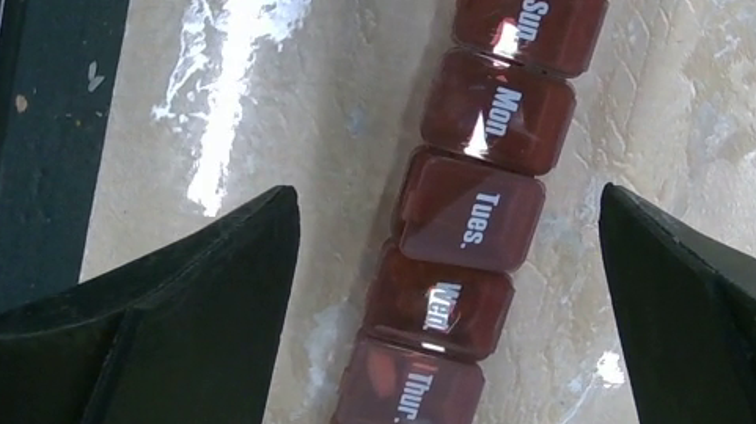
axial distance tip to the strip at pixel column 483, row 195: 0.010 m
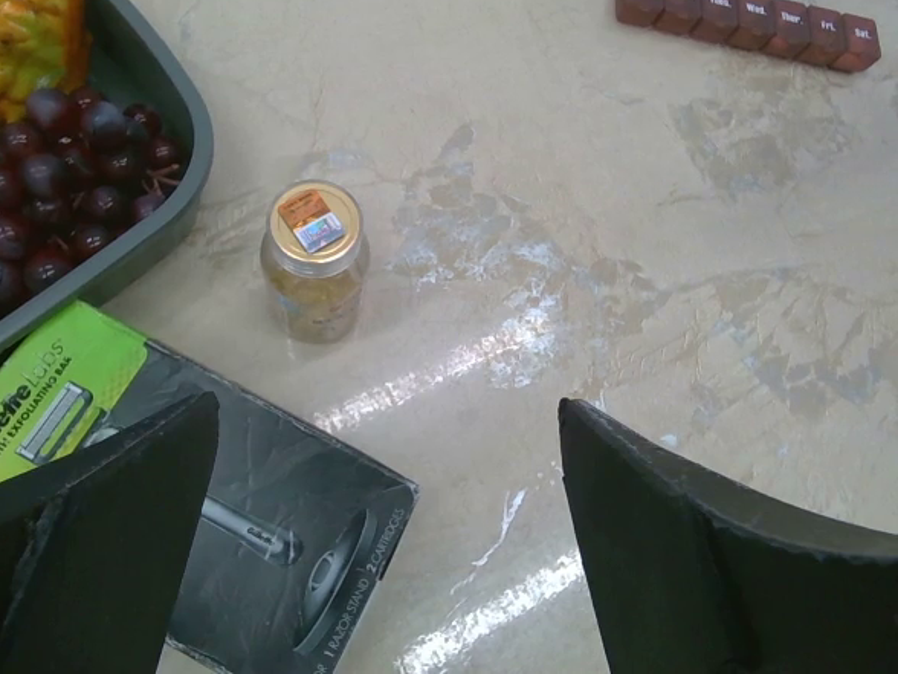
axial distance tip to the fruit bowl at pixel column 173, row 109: 0.204 m
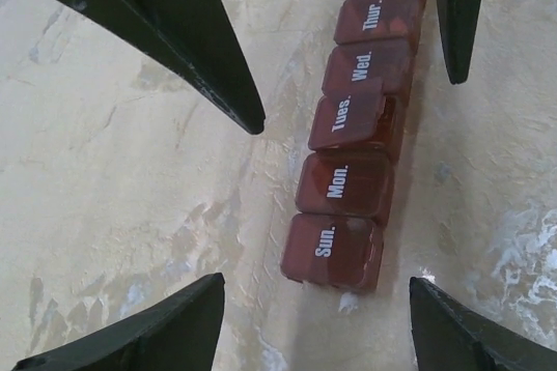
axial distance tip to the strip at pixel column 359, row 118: 0.065 m
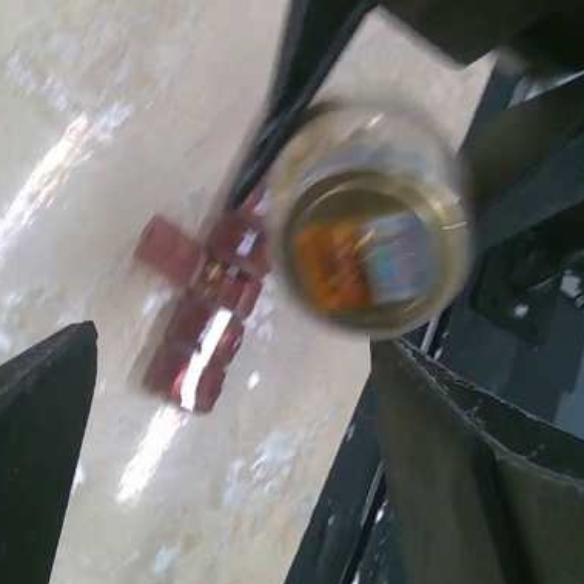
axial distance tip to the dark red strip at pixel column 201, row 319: 0.110 m
